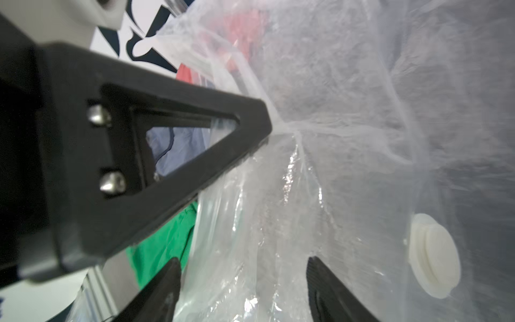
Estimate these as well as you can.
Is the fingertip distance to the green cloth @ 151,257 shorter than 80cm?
Yep
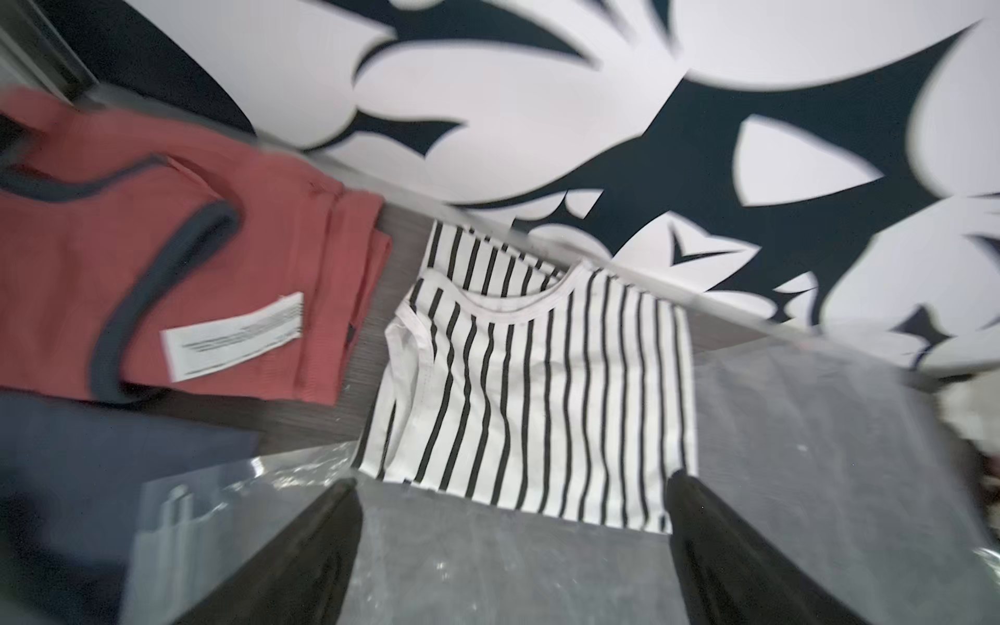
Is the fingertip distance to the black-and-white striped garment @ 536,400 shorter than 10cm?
Nope
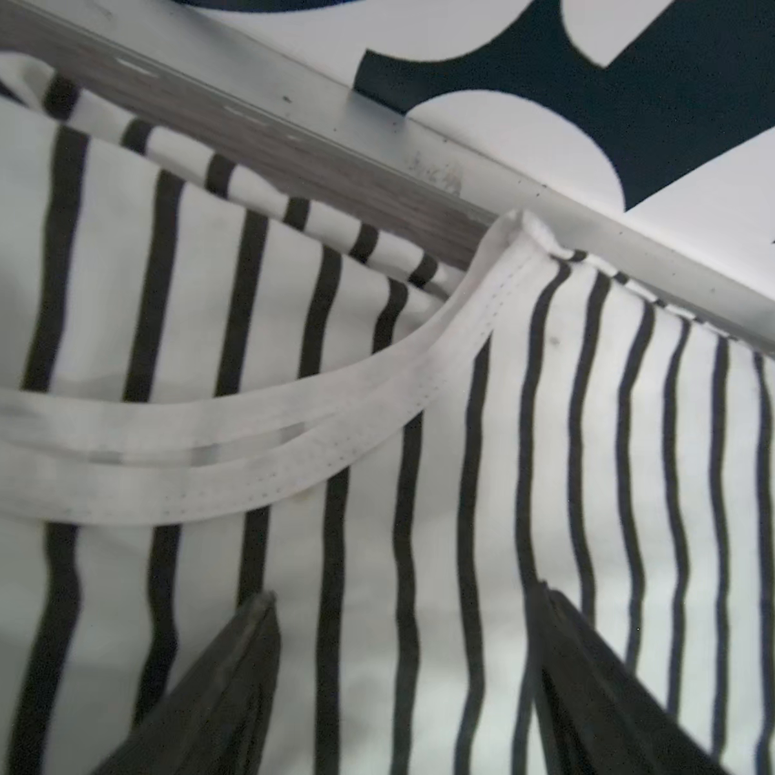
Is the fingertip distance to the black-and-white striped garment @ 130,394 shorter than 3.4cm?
Nope
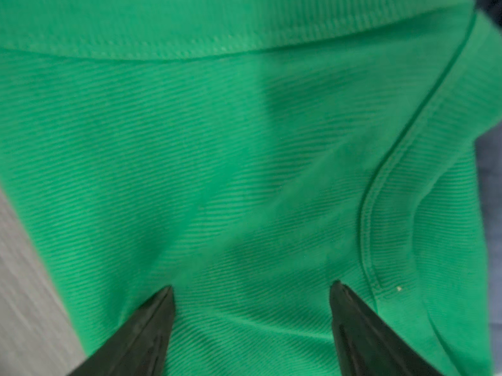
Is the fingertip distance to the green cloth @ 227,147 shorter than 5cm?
Nope
